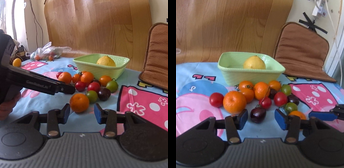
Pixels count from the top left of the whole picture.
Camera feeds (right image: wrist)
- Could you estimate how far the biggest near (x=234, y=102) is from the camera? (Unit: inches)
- 5.9in
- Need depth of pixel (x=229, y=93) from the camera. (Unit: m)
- 0.158m
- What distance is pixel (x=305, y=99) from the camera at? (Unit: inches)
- 9.4in
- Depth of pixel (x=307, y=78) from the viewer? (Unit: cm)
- 36.0cm
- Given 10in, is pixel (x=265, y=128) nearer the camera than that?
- Yep
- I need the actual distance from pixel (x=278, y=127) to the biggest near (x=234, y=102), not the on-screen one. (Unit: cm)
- 8.8cm
